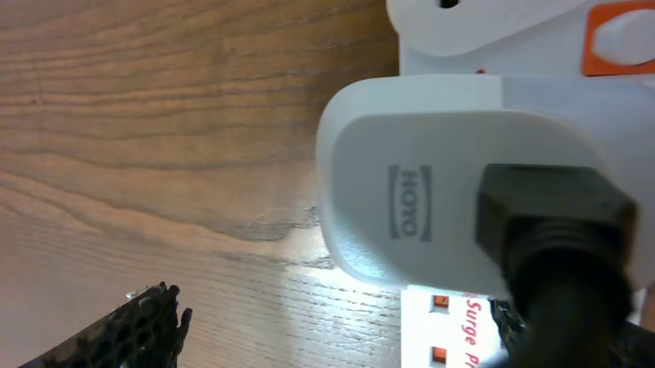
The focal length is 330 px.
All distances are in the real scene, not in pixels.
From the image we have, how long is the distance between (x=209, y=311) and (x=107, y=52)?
0.15m

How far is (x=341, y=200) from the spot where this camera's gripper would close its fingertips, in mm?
36

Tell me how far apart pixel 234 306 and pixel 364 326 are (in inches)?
2.94

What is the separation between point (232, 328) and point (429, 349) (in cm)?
11.9

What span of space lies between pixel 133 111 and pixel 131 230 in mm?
74

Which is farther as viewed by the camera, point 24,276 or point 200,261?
point 24,276

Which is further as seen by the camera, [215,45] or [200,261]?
[200,261]

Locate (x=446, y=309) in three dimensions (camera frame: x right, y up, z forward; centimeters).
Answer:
(3.9, -4.0, 10.5)

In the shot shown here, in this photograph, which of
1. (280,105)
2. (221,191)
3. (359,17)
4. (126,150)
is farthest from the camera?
(126,150)

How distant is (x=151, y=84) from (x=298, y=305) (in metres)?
0.13

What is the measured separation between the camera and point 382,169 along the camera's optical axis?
0.07 meters

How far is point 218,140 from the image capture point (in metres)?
0.16

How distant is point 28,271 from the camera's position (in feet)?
0.89

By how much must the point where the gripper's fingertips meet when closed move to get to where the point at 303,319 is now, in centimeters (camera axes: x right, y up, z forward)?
(-1.0, -3.3, 7.0)

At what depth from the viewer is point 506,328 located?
9.2cm

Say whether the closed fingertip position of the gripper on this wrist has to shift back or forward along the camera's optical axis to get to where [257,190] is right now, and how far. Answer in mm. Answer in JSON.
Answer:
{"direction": "forward", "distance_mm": 61}

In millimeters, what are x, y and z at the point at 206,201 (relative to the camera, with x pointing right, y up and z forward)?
(-61, -10, 170)

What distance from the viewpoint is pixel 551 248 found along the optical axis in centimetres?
3.5

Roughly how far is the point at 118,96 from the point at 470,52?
0.572ft

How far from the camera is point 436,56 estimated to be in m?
0.09

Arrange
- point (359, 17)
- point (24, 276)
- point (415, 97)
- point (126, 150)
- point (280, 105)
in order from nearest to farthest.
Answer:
point (415, 97), point (359, 17), point (280, 105), point (126, 150), point (24, 276)

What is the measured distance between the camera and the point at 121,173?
19.2 cm

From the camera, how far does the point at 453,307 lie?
0.10 m

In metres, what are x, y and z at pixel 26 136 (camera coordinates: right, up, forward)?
(-0.200, 0.031, 0.221)

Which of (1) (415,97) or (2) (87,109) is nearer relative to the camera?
(1) (415,97)

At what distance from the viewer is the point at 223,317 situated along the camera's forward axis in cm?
18.9

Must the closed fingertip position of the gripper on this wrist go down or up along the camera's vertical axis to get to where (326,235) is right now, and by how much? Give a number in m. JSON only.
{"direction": "up", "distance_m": 0.021}
